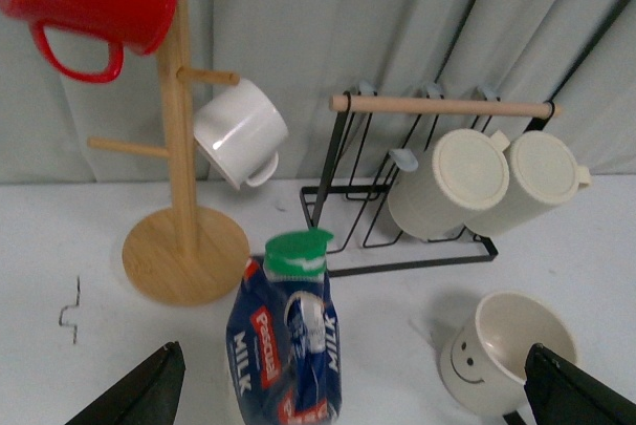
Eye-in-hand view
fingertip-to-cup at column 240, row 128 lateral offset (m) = left 0.06
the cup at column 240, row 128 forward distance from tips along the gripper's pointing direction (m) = 0.27
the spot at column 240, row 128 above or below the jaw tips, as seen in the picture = above
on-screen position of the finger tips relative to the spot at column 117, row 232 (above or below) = below
